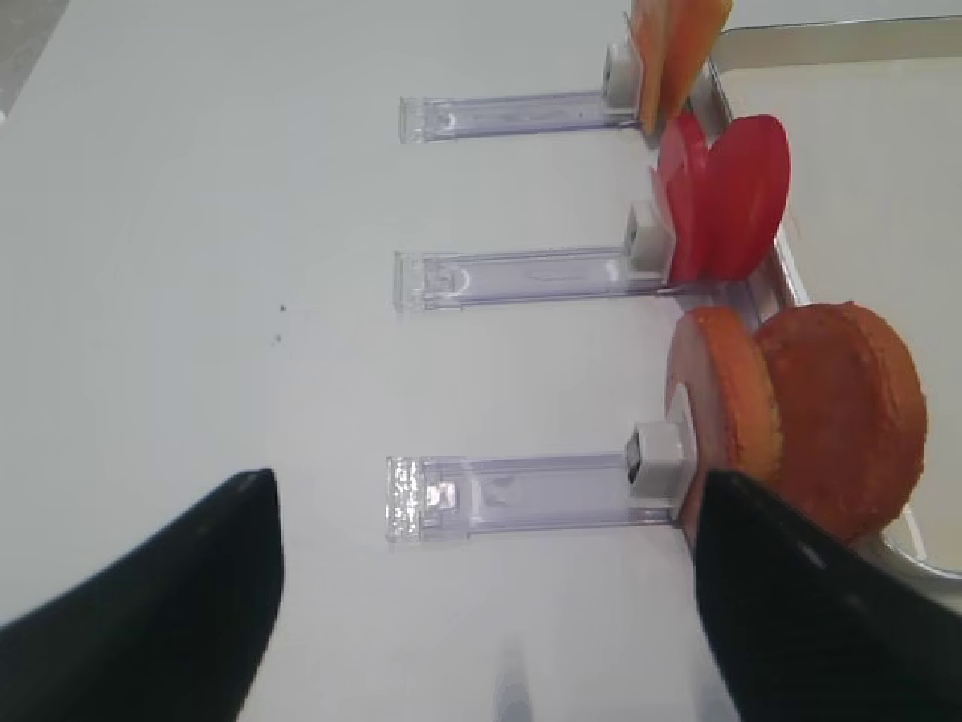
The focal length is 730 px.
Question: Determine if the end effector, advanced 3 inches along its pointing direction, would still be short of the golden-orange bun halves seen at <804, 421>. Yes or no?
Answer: Yes.

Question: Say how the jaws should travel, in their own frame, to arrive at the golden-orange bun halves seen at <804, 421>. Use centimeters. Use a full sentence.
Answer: It's 12 centimeters to the right, 7 centimeters down and 15 centimeters forward in the gripper's frame.

